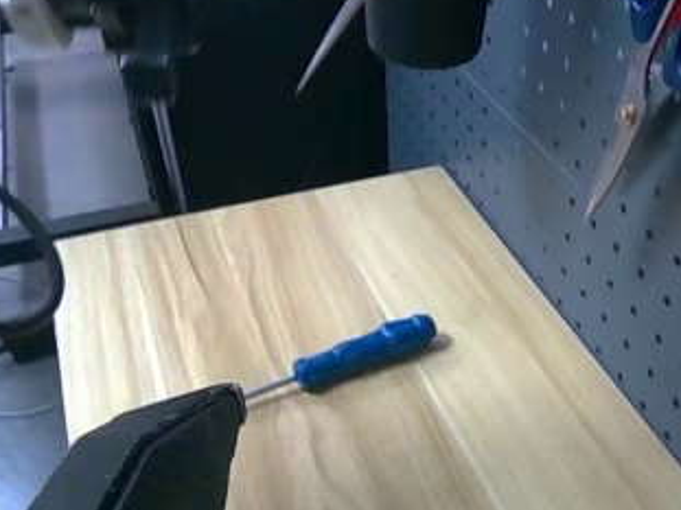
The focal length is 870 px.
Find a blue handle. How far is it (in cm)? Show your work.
Pixel: (397, 340)
Edges: (297, 380), (434, 325)
Apparent span = √((434 - 297)² + (380 - 325)²) = 148 px
Physical span ≈ 8.5 cm
Distance from the camera = focal length × physical span / apparent span = 870 × 8.5 / 148 = 50.0 cm
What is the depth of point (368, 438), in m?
0.452
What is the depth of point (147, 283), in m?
0.550
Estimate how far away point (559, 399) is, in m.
0.474
